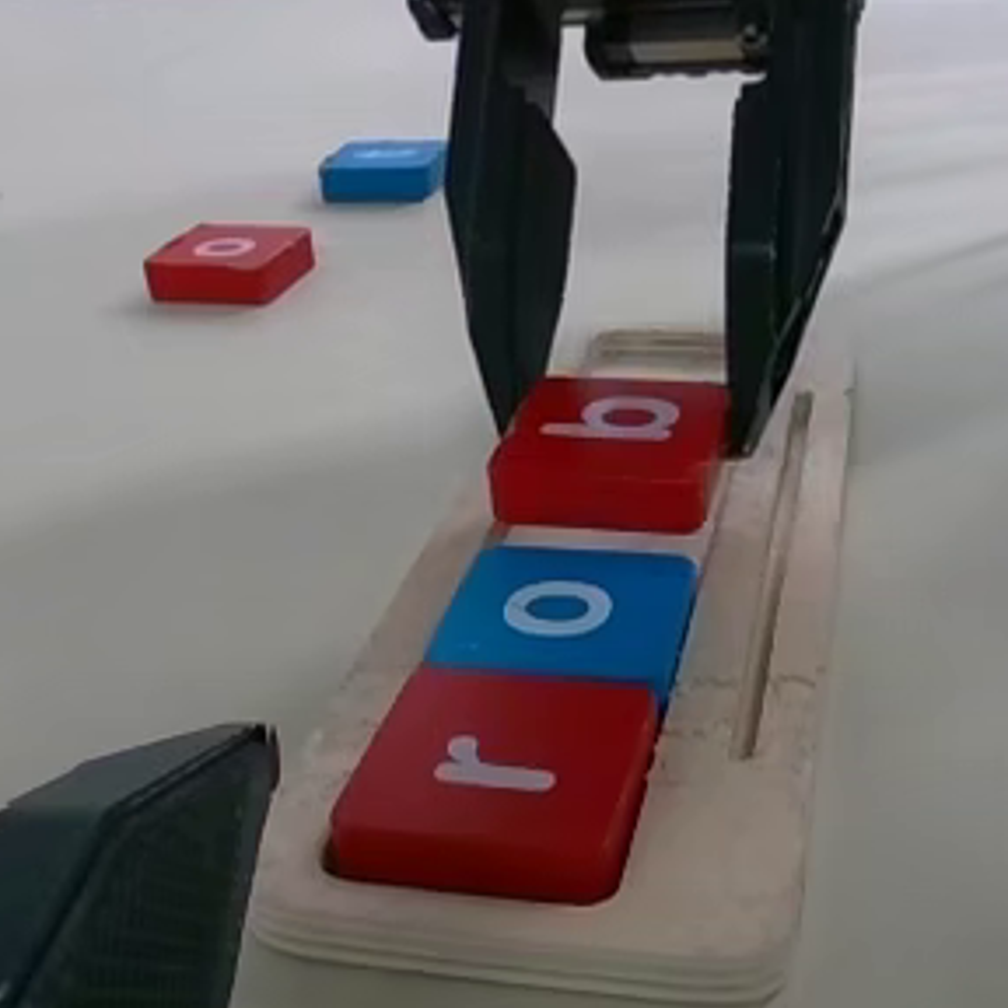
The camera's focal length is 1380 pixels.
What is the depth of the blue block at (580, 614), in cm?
18.5
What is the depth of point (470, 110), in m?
0.21
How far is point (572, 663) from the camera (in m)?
0.17
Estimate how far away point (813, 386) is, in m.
0.23
